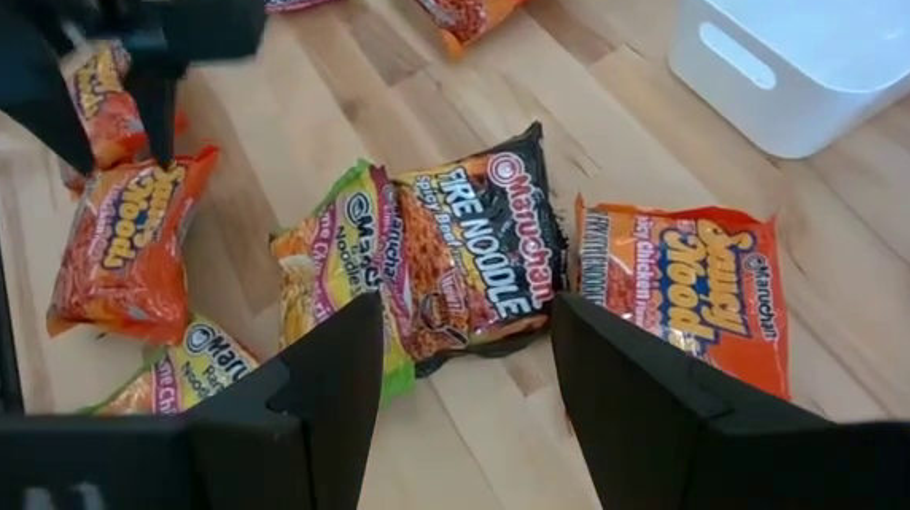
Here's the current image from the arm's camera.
(1) In this photo, which way should my eyes move to go from the orange packet located at 688,296 to the dark Fire Noodle packet located at 473,262, left or right?
Solution: left
(2) If the orange packet located at 688,296 were pushed a little toward the left edge of the frame, would it get farther from the centre?
Solution: no
